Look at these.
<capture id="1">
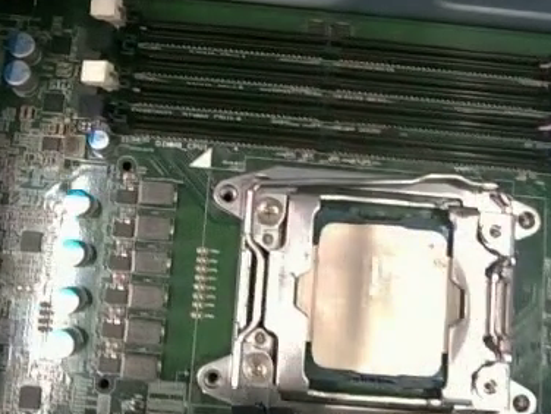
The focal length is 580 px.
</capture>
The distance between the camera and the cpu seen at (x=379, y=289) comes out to 6.9 inches.
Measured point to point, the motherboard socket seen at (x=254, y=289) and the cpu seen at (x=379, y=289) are 1.5 inches apart.
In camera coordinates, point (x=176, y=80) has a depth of 7.2 inches.
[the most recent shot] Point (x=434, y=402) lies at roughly 7.0 inches from the camera.
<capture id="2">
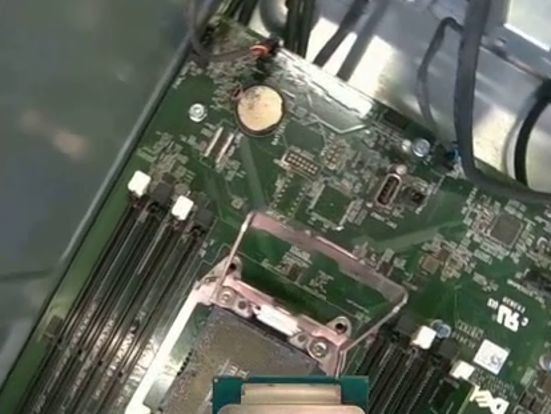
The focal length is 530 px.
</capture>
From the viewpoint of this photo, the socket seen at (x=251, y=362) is 9.0 inches away.
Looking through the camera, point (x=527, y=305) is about 9.4 inches away.
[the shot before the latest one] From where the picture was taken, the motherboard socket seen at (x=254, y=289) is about 6.9 inches away.
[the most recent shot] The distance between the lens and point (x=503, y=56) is 10.2 inches.
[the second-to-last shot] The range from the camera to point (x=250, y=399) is 6.8 inches.
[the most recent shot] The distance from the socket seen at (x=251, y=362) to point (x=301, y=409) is 3.6 inches.
